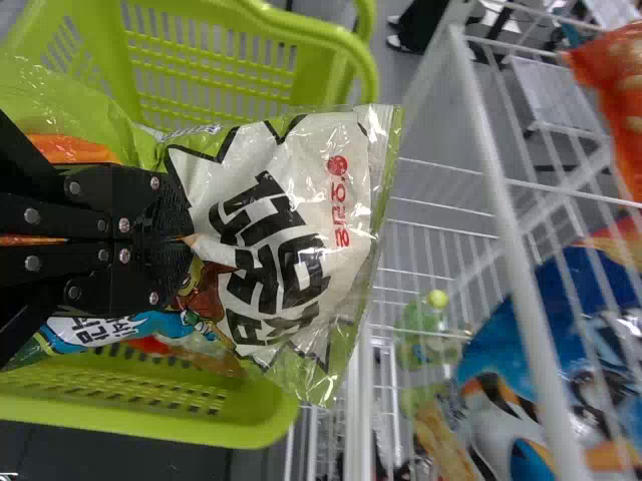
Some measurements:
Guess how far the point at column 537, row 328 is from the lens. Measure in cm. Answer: It's about 18.6 centimetres away.
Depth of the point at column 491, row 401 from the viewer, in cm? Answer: Close to 32.7 centimetres.
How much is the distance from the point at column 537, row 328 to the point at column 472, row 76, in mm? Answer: 200 millimetres or so.
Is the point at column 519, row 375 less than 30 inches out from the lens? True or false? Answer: True
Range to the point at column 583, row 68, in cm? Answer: The depth is 32.5 centimetres.
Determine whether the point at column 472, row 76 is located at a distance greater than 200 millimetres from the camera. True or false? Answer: True
